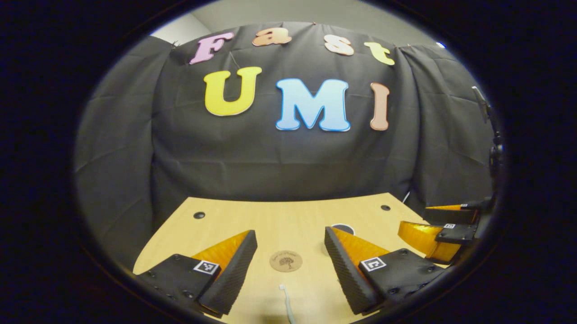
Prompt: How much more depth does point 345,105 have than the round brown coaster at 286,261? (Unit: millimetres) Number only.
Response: 390

